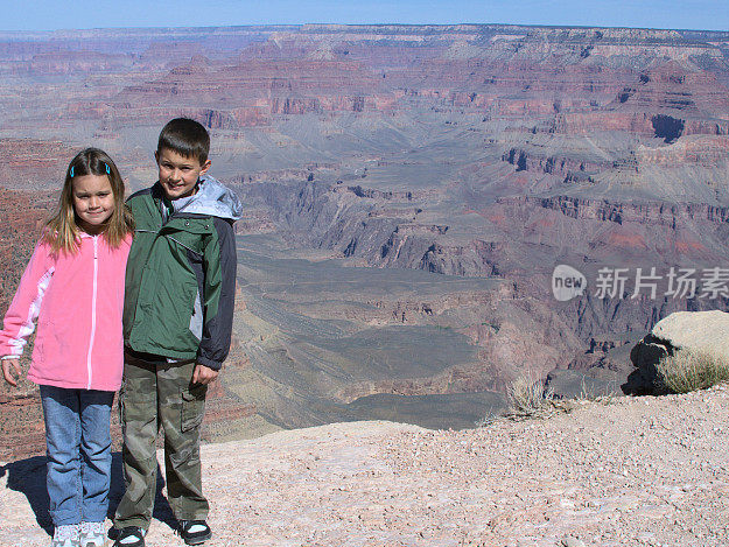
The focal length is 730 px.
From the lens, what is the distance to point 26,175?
53201 millimetres

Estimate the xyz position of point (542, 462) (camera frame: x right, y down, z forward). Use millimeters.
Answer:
(1484, 1574, 6114)

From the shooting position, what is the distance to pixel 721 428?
650 cm

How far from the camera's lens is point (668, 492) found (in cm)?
533

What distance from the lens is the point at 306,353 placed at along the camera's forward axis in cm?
4321

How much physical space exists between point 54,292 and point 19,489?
2056 millimetres

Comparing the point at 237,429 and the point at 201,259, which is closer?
the point at 201,259

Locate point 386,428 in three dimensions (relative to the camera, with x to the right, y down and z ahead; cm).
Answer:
(24, 170, 801)

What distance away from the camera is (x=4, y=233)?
96.9ft

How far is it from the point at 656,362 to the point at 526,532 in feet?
18.0

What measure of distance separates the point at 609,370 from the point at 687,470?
42136 millimetres

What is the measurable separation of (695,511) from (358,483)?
8.06 feet

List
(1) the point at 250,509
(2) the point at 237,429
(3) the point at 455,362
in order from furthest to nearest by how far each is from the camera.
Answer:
(3) the point at 455,362, (2) the point at 237,429, (1) the point at 250,509

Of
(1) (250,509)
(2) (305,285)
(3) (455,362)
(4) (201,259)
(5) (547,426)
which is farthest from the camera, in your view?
(2) (305,285)

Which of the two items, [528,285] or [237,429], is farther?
[528,285]

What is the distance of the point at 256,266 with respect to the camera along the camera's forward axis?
7044 centimetres

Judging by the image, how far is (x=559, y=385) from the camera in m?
43.2

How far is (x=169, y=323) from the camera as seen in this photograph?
4.49m

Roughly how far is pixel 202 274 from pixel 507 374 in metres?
48.3

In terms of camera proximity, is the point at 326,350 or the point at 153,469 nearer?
the point at 153,469

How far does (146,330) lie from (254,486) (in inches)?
77.5

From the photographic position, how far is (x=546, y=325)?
215 ft

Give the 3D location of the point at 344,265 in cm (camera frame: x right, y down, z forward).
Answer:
(-215, -87, 7899)
